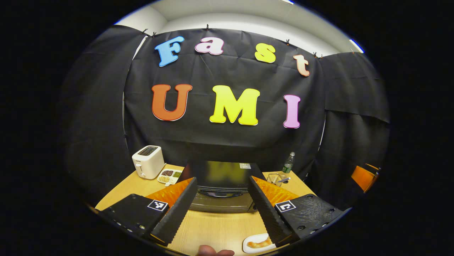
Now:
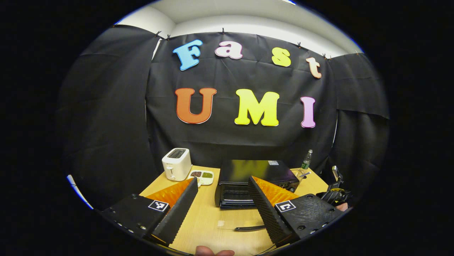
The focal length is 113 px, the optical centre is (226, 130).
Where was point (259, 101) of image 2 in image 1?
[236, 99]
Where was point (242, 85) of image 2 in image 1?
[220, 81]
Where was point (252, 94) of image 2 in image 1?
[229, 90]
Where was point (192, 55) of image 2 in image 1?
[172, 51]
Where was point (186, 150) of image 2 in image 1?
[158, 147]
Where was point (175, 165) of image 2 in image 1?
[143, 162]
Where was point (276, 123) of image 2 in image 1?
[255, 123]
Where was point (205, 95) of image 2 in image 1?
[180, 91]
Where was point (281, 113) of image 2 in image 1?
[261, 112]
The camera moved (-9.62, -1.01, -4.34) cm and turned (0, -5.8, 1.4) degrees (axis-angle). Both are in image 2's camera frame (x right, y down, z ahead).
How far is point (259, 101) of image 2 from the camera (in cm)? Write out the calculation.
In image 1: (236, 99)
Lens distortion: too large to triangulate
Depth ≈ 75.4 cm
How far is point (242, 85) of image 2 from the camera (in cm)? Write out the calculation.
In image 1: (220, 81)
Lens distortion: too large to triangulate
Depth ≈ 74.0 cm
